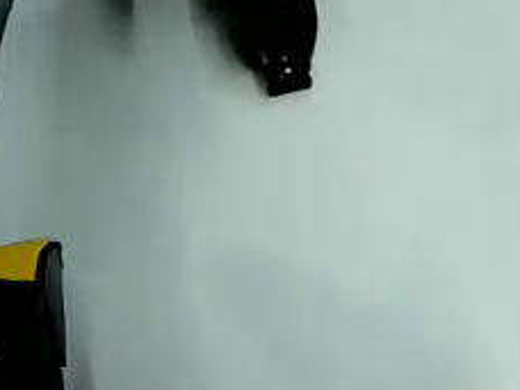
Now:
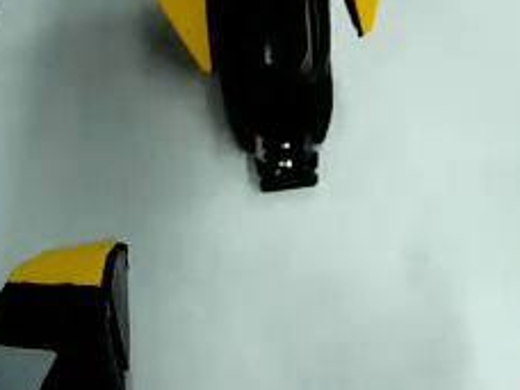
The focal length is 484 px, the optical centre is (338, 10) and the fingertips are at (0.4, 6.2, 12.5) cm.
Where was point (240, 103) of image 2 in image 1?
[244, 26]
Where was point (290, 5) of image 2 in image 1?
out of view
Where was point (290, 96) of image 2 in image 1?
[286, 15]
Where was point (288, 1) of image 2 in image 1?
out of view
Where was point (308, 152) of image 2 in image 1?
[302, 62]
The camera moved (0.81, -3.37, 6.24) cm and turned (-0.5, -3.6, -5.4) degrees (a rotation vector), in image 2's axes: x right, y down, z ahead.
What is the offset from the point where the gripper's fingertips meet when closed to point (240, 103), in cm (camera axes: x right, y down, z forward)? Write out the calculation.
Match in image 1: (244, 26)
Lens distortion: small
Without the rotation = (244, 26) rotated by (0.5, 3.6, 5.4) degrees = (274, 14)
Disparity in y = 14 - 103 = -89 px
Pixels from centre = 14 - 10 = 4 px
Depth = (focal length * move down - pixels from centre * move ahead) / disparity = (484 * (-3.37) - 4 * 6.24) / (-89) = (-1631.08 - 24.96) / (-89) = -1656.04 / (-89) = 18.6 cm
Right of the camera ~ -3.9 cm
Down from the camera ~ 3.7 cm
Offset = (right, down, depth) - fingertips = (-3.9, 3.7, 18.6) - (0.4, 6.2, 12.5) = (-4.3, -2.5, 6.1) cm
Between the fingers? no
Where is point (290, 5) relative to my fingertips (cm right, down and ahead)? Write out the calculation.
Match in image 1: out of view, so can't triangulate
Depth by eye ~ 16.6 cm
Right of the camera = (x - centre x) * depth / focal length = (290 - 338) * 16.6 / 484 = -1.6 cm
Down from the camera = (y - centre y) * depth / focal length = (5 - 10) * 16.6 / 484 = -0.2 cm
Offset = (right, down, depth) - fingertips = (-1.6, -0.2, 16.6) - (0.4, 6.2, 12.5) = (-2.0, -6.4, 4.1) cm
Between the fingers? no
